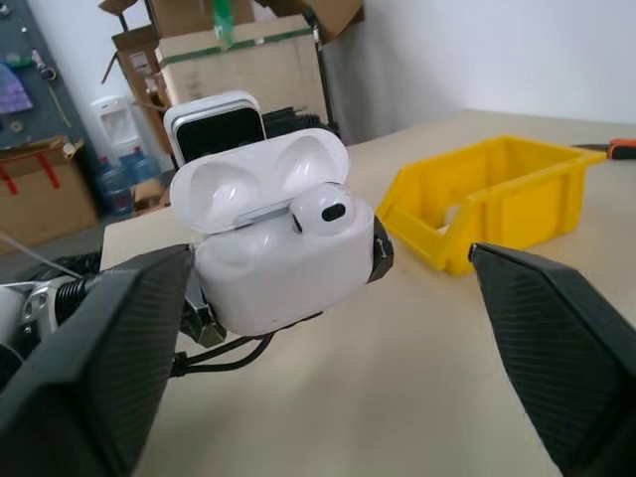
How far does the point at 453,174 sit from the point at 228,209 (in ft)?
1.304

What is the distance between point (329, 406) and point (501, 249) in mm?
207

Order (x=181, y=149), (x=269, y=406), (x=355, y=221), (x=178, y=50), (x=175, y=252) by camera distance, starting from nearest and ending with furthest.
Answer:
(x=175, y=252) < (x=355, y=221) < (x=181, y=149) < (x=269, y=406) < (x=178, y=50)

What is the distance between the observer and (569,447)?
6.7 cm

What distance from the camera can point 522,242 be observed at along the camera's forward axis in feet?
1.244

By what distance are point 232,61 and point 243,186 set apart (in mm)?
939

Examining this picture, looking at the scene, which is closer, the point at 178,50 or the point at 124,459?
the point at 124,459

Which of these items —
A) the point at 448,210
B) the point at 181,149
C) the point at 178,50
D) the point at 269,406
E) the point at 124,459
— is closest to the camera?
the point at 124,459

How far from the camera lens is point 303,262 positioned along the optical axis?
0.123 meters

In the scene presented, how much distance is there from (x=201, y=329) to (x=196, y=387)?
17.7 cm

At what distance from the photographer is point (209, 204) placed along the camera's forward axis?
12.2 cm

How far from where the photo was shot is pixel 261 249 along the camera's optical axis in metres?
0.120

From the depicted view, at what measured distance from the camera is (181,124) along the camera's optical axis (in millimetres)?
196

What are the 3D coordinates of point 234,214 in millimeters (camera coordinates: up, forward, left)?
(8, 123, 24)

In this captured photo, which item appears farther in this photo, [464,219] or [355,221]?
[464,219]

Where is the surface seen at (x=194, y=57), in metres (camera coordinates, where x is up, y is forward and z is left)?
(0.431, 0.918, 0.278)

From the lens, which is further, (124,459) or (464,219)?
(464,219)

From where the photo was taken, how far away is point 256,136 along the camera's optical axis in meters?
0.217

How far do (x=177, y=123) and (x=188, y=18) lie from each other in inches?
34.81

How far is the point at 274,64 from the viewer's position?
0.983 meters

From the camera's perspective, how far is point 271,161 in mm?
123

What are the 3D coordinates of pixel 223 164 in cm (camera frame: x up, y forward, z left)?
(2.3, 12.0, 2.7)
